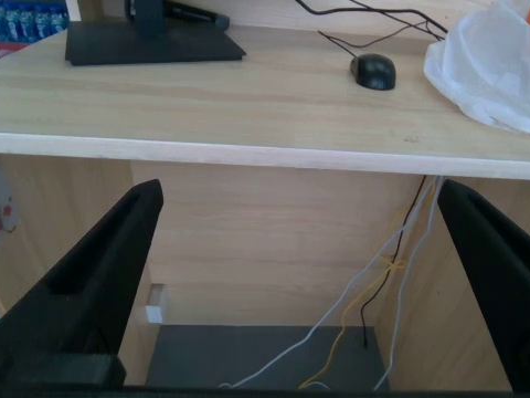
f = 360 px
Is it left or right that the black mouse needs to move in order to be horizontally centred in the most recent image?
Left
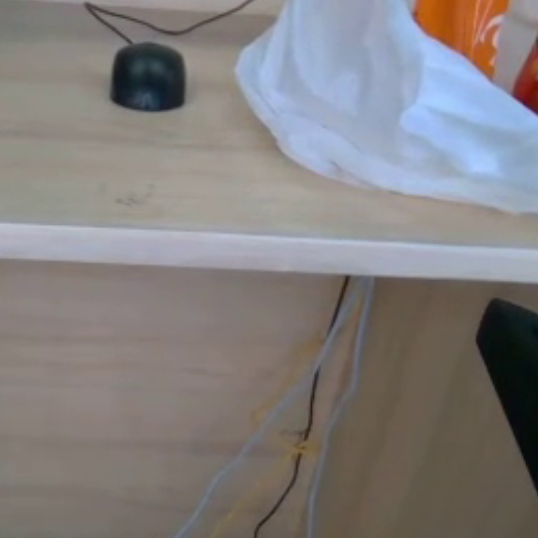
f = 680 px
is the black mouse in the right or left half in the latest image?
Left
